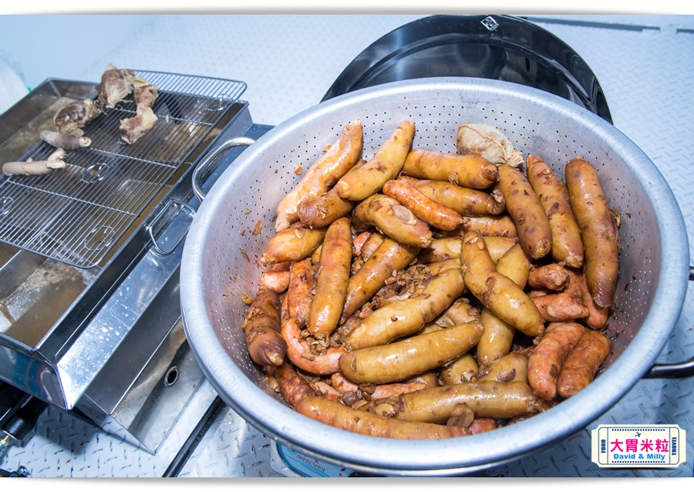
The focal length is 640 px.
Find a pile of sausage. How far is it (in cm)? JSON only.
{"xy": [434, 288], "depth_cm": 60.0}
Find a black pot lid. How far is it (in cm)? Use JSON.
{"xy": [475, 58], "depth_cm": 77.8}
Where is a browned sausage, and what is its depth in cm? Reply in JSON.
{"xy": [372, 422], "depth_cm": 53.3}
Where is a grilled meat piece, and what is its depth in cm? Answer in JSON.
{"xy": [140, 112], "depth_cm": 88.5}
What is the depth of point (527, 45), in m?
0.721
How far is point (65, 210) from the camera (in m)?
0.794
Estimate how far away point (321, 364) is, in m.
0.592
